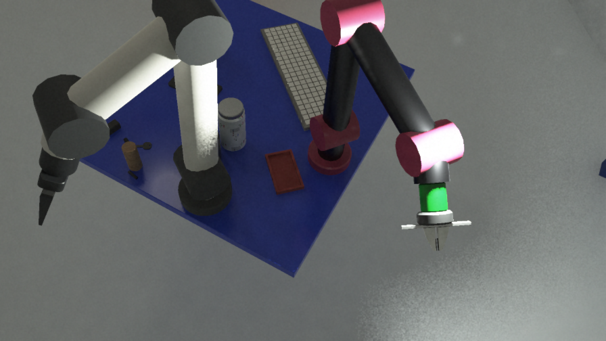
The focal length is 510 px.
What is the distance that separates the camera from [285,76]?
1.563m

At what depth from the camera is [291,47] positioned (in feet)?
5.362

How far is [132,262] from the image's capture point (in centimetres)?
219.4

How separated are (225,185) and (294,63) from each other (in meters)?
0.539

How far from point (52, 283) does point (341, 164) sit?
1454 millimetres

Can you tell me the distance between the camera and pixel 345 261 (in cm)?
226.4

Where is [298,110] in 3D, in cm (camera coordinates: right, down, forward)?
(-1.3, -17.6, 149.5)

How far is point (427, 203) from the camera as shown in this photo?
3.279 feet

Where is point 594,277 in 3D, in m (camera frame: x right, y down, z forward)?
(1.322, 0.486, 2.304)

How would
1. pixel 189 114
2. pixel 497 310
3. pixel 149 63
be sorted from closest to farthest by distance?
pixel 149 63 < pixel 189 114 < pixel 497 310

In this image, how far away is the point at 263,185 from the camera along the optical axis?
1.362 m

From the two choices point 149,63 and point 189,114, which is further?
point 189,114

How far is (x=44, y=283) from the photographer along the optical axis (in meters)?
2.117

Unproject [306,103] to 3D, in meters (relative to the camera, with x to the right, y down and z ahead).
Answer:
(0.011, -0.198, 1.511)

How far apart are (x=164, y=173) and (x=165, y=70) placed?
20.54 inches

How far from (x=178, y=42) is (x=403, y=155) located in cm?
48.5

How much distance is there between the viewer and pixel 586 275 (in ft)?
7.574

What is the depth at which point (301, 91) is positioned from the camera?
60.35 inches

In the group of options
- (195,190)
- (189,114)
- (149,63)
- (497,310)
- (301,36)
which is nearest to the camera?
(149,63)

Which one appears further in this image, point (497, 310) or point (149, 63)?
point (497, 310)

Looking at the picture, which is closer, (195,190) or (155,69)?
(155,69)

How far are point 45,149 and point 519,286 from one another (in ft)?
6.649

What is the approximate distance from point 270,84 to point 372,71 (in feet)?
2.006
